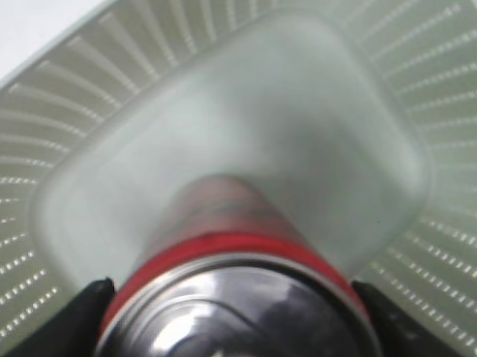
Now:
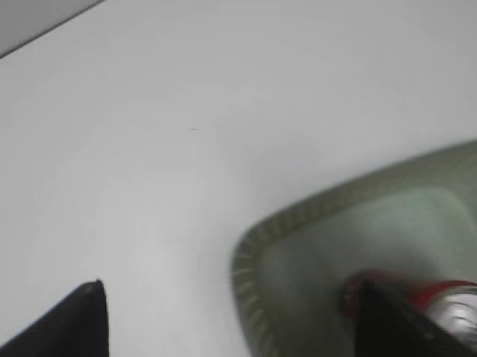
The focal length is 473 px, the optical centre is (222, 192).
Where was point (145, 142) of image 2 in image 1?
out of view
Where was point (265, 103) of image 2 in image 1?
out of view
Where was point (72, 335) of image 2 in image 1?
on the gripper
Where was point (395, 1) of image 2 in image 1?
out of view
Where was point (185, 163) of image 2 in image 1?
out of view
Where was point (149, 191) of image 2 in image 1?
out of view
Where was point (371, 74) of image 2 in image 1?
out of view
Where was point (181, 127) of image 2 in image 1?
out of view
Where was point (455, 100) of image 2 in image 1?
out of view
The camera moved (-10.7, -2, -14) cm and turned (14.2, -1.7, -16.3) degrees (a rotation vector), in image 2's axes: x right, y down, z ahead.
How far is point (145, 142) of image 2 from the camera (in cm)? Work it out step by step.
Same point in image 1: out of view, so can't triangulate
Estimated depth ~ 37.1 cm
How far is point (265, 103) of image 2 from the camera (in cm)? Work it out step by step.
Same point in image 1: out of view, so can't triangulate
Estimated depth ~ 37.7 cm
